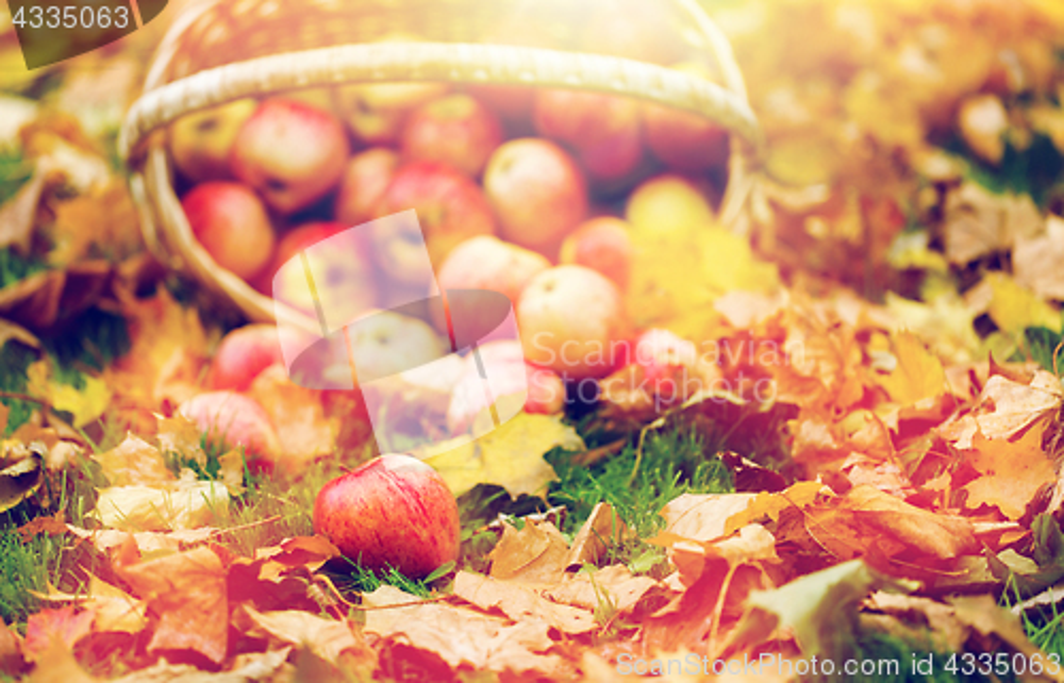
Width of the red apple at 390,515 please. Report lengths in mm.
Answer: About 75 millimetres across.
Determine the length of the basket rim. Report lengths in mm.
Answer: 399 millimetres.
